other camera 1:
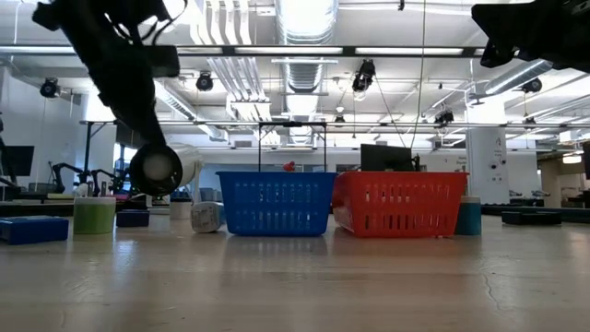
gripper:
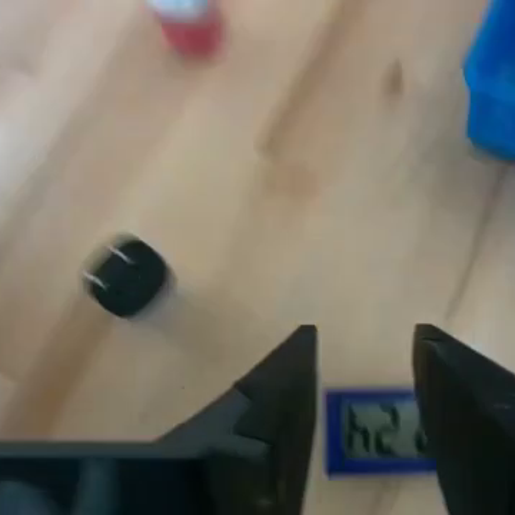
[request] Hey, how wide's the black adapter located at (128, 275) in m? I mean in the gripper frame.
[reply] 0.030 metres
